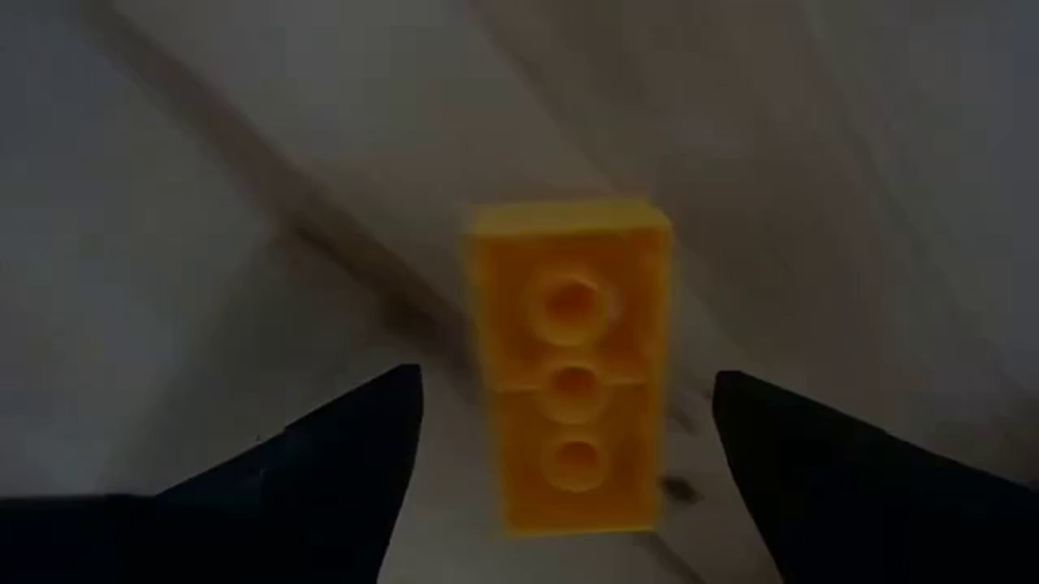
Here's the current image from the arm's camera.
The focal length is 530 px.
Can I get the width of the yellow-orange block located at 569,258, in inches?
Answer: 1.3 inches
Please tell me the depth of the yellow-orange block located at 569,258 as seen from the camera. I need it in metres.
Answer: 0.089 metres
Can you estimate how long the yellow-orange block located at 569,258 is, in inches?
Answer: 2.6 inches
